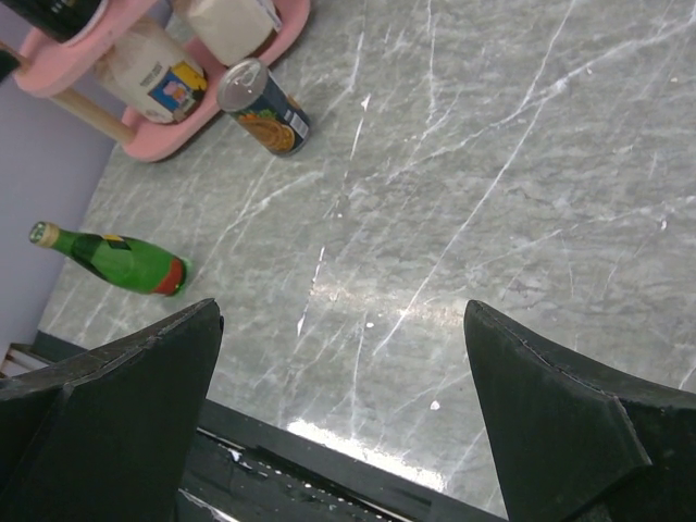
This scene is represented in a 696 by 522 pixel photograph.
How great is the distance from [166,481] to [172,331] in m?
0.038

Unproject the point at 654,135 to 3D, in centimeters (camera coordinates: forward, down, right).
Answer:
(40.5, -11.8, 28.5)

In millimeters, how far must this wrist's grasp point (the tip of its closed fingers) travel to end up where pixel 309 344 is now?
350

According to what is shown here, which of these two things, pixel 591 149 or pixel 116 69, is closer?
pixel 591 149

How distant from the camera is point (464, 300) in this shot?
42.9cm

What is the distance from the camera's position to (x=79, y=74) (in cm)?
53.3

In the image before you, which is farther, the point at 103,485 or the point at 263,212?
the point at 263,212

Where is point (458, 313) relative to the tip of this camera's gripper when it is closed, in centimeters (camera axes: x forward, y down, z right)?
(27.9, 3.6, 10.7)

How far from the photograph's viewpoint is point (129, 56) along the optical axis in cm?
56.1

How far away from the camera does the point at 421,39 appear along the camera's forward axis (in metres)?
0.560

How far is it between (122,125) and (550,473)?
78.3 centimetres

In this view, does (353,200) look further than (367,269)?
Yes

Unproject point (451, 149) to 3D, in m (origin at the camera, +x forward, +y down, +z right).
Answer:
(0.490, -0.126, 0.109)

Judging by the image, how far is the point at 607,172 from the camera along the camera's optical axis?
41.2cm

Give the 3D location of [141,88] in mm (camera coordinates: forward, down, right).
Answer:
(598, -241, -303)

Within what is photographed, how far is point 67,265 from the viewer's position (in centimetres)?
72.7

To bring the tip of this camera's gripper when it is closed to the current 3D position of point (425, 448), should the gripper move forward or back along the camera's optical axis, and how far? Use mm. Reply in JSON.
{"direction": "forward", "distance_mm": 252}

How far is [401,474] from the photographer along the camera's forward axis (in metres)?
0.403

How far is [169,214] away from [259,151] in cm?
17.7

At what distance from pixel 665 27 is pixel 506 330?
0.496 meters

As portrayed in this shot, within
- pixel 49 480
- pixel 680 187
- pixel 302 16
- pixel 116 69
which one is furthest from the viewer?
pixel 302 16

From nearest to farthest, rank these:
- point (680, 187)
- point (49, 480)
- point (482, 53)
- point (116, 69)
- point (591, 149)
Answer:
point (49, 480) → point (680, 187) → point (591, 149) → point (482, 53) → point (116, 69)

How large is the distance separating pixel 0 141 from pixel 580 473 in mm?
859

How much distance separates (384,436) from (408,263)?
179 millimetres

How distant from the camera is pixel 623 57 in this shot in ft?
1.445

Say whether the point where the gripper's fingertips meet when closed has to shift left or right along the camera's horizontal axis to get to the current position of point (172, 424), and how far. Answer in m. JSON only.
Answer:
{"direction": "left", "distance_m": 0.043}

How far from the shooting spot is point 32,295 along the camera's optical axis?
72.1cm
